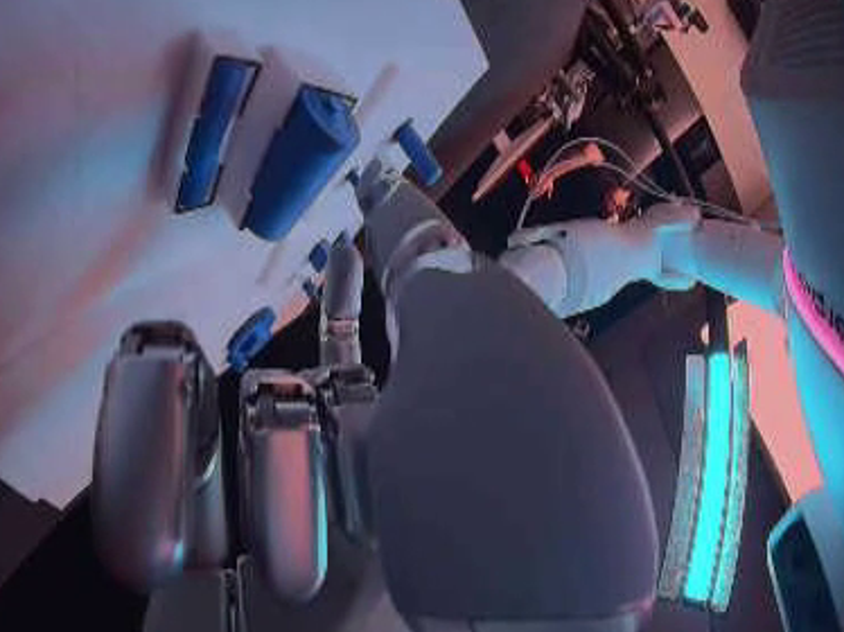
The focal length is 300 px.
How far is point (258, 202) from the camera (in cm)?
12.3
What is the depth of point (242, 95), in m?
0.083
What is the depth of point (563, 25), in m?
0.284
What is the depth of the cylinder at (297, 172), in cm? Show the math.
Real span: about 6.4 cm
Edges: (261, 238), (340, 96)
Span in pixels = sqrt((340 - 261)^2 + (238 - 96)^2) = 162 px
Distance = focal length * real span / span in pixels = 300 * 6.4 / 162 = 11.9 cm
